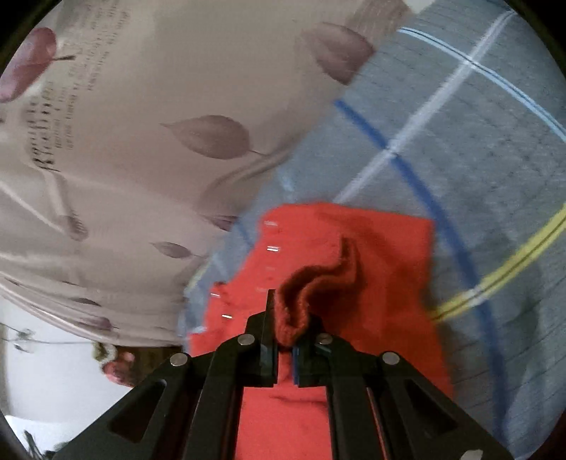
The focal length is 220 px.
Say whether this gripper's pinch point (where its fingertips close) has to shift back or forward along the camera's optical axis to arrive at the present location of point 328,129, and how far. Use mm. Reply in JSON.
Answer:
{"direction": "forward", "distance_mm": 62}

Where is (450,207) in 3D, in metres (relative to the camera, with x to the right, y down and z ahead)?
(0.095, -0.019, 0.096)

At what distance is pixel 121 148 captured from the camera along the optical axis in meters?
0.17

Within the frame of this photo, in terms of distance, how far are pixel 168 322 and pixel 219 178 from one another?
0.68m

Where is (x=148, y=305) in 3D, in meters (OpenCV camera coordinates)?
(-0.420, 0.207, 0.573)

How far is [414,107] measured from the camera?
0.12 m

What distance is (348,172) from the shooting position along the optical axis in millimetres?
170

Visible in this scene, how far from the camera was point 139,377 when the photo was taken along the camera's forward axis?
81.5cm

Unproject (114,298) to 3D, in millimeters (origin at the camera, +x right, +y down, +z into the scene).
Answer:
(-500, 173, 494)

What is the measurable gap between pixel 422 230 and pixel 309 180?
0.421ft

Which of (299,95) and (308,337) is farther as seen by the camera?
(299,95)

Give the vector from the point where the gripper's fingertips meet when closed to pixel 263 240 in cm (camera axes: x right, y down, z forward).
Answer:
(-2.1, -3.6, 11.1)

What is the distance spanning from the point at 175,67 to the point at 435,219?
0.750 ft

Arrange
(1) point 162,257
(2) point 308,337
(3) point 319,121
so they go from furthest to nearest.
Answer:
1. (1) point 162,257
2. (3) point 319,121
3. (2) point 308,337

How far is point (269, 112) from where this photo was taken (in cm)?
19.0

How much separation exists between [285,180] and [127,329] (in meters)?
0.89

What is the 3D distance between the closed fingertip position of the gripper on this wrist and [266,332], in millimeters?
47

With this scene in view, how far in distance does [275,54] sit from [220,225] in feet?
0.87

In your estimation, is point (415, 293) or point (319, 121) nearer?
point (415, 293)

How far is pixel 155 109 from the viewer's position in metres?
0.15

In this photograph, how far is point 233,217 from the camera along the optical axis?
1.077ft

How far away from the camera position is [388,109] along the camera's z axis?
0.14 meters

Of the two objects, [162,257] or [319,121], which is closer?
[319,121]

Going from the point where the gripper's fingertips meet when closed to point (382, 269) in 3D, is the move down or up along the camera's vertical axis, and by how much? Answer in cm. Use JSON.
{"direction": "up", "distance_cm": 2.0}

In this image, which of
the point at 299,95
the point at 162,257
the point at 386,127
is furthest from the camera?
the point at 162,257

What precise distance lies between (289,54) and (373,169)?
127 mm

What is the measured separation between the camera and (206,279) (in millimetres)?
421
